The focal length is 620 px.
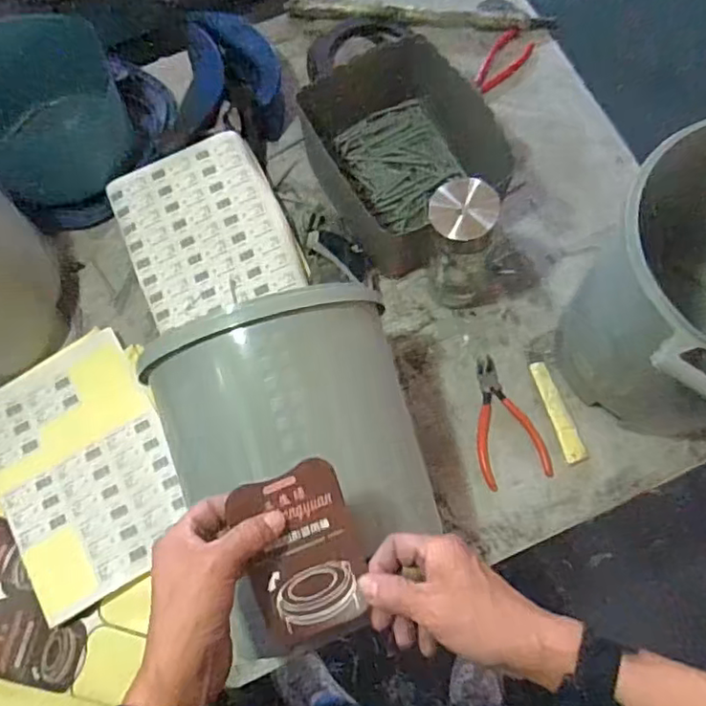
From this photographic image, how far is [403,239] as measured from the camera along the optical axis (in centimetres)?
70.6

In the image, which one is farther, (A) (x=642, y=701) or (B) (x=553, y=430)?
(B) (x=553, y=430)

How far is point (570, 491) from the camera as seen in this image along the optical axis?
672 millimetres

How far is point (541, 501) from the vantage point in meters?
0.67

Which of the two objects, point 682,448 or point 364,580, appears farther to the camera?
point 682,448

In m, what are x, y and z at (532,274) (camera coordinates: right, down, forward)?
(0.221, -0.097, 0.758)

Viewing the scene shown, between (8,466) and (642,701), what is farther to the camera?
(8,466)

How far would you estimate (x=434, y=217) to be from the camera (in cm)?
59.9

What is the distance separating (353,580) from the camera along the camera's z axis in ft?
1.28

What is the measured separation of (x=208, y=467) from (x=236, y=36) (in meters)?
0.61

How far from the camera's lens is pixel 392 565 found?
0.40 metres

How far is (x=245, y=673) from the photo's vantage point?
2.085ft

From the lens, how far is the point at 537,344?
0.73 meters

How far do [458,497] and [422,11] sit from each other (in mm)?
674

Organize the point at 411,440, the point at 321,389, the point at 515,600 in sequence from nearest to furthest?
the point at 515,600, the point at 321,389, the point at 411,440

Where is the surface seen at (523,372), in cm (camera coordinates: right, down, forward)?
(19.8, 2.3, 71.5)

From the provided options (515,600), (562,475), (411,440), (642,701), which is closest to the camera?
(642,701)

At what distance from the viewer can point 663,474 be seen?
2.197 ft

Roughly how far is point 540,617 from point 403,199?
0.57m

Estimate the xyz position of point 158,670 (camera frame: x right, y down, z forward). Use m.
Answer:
(-0.100, 0.162, 0.315)

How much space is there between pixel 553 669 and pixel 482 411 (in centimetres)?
38.8

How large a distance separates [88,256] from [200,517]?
0.52 m

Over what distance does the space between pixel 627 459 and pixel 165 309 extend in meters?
0.56
